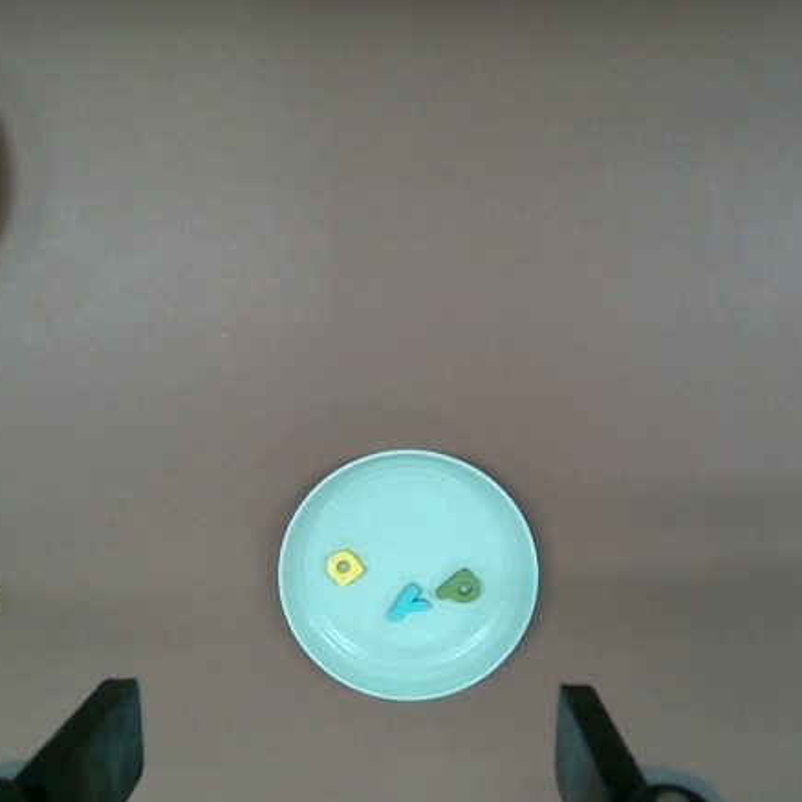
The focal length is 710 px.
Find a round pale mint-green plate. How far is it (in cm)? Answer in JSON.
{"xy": [423, 517], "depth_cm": 55.2}
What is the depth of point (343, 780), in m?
0.59
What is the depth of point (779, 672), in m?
0.56
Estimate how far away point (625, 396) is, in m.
0.54
